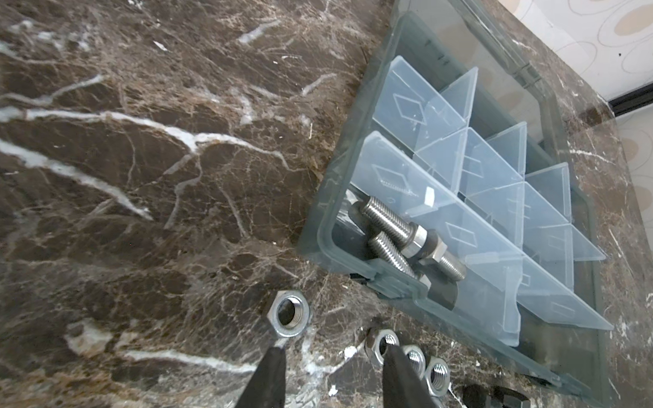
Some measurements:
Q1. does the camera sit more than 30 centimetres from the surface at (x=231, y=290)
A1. no

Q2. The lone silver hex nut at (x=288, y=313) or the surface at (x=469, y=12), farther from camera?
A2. the surface at (x=469, y=12)

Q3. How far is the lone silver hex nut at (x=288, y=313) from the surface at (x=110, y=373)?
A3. about 8.6 centimetres

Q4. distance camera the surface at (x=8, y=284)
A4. about 12.3 centimetres

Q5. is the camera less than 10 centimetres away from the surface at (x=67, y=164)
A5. no

